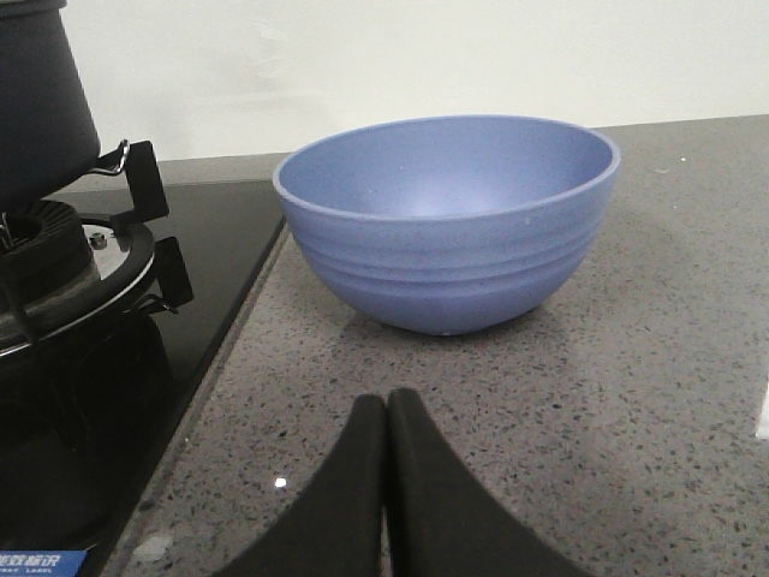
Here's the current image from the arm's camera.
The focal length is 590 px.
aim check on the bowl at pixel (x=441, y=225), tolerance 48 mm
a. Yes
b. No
a.
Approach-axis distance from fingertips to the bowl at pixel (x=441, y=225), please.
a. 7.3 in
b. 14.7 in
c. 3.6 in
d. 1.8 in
c.
